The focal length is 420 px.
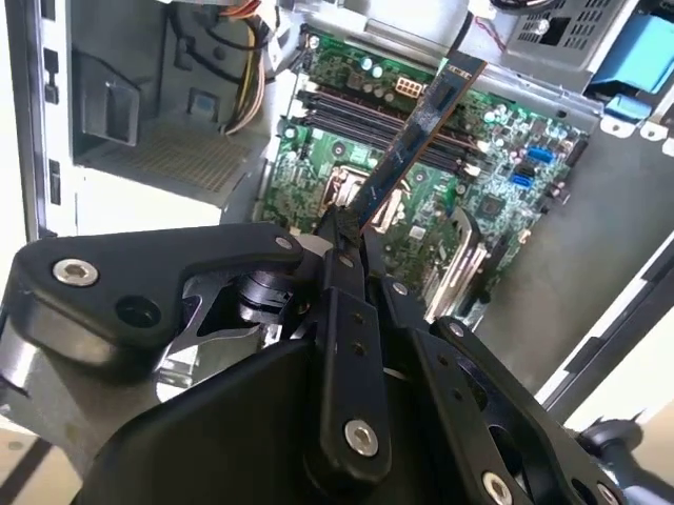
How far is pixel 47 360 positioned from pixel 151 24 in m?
0.30

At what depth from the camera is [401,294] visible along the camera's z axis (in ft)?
0.41

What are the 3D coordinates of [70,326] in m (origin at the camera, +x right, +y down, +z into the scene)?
(-0.040, 0.011, 0.062)

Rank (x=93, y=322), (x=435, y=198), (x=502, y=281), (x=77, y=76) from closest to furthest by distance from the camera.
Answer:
(x=93, y=322)
(x=77, y=76)
(x=435, y=198)
(x=502, y=281)

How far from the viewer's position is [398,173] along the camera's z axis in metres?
0.15

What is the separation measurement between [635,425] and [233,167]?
1.985 ft

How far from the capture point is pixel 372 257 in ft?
0.46

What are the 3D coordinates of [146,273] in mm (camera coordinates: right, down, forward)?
(-35, 4, 76)

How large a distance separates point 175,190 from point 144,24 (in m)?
0.13

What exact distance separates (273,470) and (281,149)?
1.074 feet

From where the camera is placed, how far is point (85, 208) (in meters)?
0.24

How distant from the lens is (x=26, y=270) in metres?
0.06

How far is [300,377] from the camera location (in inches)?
3.10

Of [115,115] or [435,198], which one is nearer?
[115,115]

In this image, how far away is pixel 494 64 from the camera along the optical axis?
332 millimetres

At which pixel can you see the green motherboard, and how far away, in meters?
(495, 158), 0.356 meters

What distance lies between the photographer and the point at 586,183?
33.7 centimetres

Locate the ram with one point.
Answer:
(416,138)
